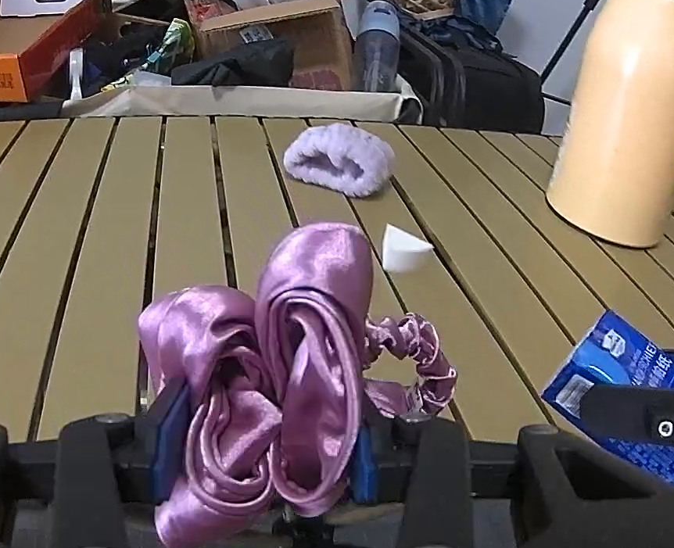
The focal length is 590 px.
Q: Range to pixel (544, 158)? No need to be exact.
A: 73 cm
Q: Is it the bunched purple satin scrunchie @ (285, 361) or the tall cream thermos @ (649, 95) that's closer to the camera?
A: The bunched purple satin scrunchie
Q: Going by depth from the camera, is the white sponge wedge @ (406, 249) the nearer one relative to the slatted table @ (35, 275)?
A: No
Q: I want to know how far the lilac fuzzy headband @ (338, 158) is from the camera. No need to be exact.
A: 53 cm
Q: In terms of distance to the camera, which is greater: pixel (543, 76) or pixel (242, 266)?
A: Pixel (543, 76)
Q: What is the depth separation between pixel (17, 302) and pixel (561, 270), the farther of the two? No need to be exact.
A: 13 cm
Q: Tell me the distance from the viewpoint to pixel (586, 271). No need to be exact.
A: 50 cm
